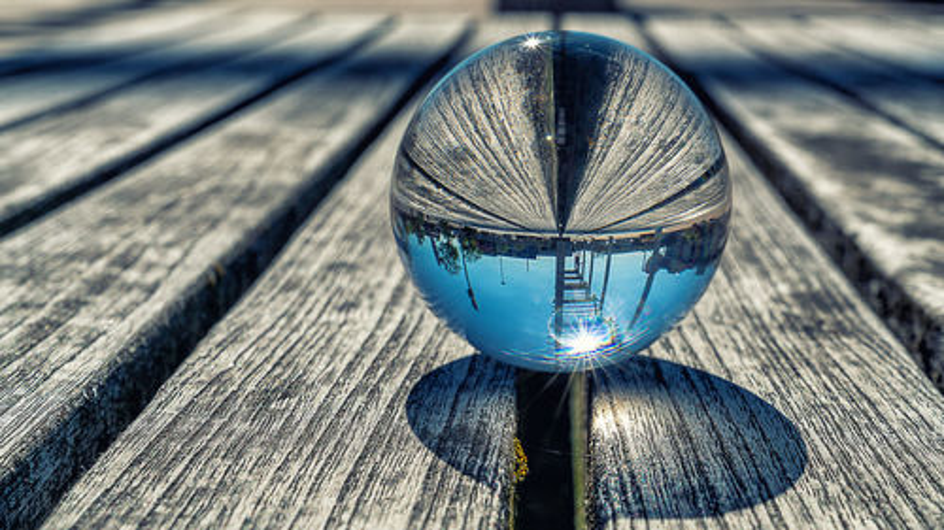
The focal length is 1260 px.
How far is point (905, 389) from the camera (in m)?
0.32
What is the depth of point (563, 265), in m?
0.29
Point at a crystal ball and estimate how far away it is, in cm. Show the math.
Position in the image: (561, 198)
Edge pixels: (546, 33), (576, 368)
Size in pixels = sqrt((576 - 546)**2 + (368 - 33)**2) = 336 px
Actual size ~ 8.0 cm
Distance = focal length * actual size / size in pixels = 1260 * 8.0 / 336 = 30.0 cm
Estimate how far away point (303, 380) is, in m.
0.32
